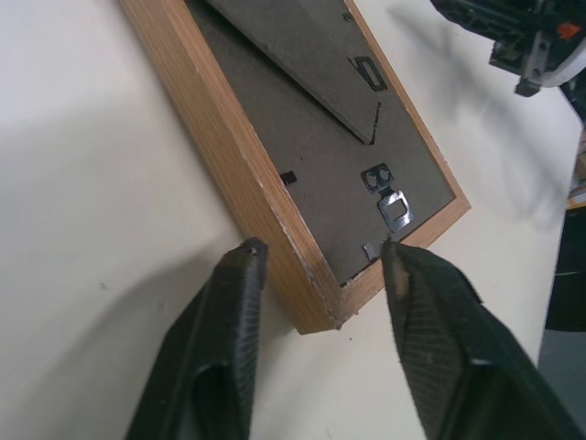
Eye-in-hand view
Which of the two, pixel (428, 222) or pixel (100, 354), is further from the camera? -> Pixel (428, 222) sits farther back.
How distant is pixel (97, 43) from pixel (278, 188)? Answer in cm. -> Looks like 8.6 cm.
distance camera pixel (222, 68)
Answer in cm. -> I'd say 12.9 cm.
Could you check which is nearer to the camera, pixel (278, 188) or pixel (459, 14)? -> Pixel (278, 188) is the nearer one.
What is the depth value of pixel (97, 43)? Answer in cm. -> Somewhere near 13.1 cm.
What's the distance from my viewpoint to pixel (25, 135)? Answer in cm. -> Somewhere near 10.7 cm.
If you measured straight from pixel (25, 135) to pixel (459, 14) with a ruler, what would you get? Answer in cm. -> Around 27.0 cm.
